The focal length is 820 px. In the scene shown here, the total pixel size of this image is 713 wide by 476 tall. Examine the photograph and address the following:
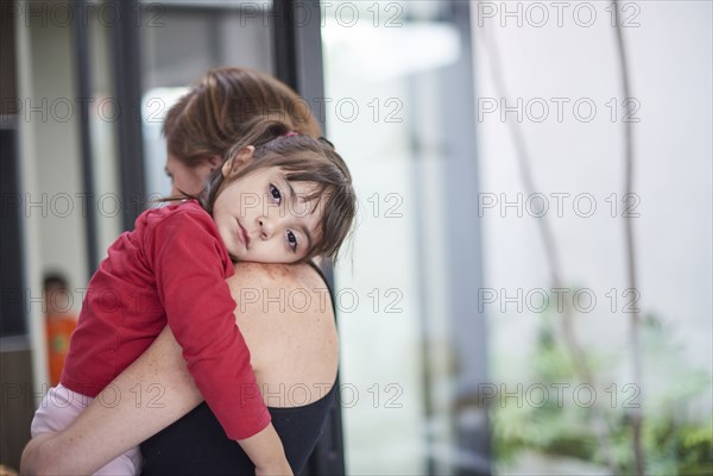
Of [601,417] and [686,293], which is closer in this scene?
[686,293]

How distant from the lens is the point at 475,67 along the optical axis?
2701 mm

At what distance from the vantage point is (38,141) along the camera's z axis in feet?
17.5

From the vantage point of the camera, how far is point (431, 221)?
2.95 m

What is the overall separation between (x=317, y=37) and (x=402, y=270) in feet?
4.72

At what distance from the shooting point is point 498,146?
8.54ft

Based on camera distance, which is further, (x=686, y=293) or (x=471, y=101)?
(x=471, y=101)

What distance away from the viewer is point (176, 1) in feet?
12.1

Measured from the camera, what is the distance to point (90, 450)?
0.96 m

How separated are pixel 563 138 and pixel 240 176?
130cm

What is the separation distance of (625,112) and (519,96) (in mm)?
659

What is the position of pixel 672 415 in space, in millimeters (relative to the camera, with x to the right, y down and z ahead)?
(627, 353, 1639)

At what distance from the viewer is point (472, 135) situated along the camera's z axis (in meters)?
2.80

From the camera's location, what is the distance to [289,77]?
1566mm

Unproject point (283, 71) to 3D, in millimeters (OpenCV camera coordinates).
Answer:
(-140, -318, 1582)

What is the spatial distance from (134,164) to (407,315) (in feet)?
3.58

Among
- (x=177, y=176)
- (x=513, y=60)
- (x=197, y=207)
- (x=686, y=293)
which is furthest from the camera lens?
(x=513, y=60)

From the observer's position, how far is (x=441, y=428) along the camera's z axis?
300cm

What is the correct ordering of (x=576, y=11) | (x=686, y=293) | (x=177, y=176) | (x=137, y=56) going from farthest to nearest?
(x=137, y=56) → (x=576, y=11) → (x=686, y=293) → (x=177, y=176)

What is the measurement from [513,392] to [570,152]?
0.84 meters

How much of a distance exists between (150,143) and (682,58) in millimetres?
2626

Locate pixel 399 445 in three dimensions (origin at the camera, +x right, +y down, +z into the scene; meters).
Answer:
(0.15, 0.74, 2.94)

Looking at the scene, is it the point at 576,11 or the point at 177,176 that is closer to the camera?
the point at 177,176
